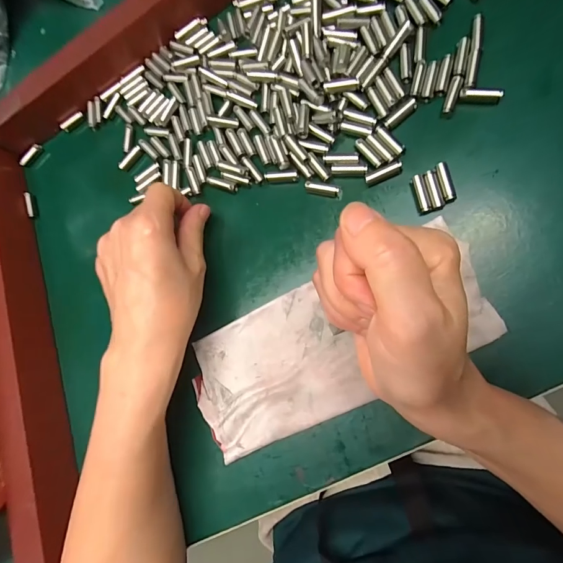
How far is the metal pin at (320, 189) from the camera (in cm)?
24.4
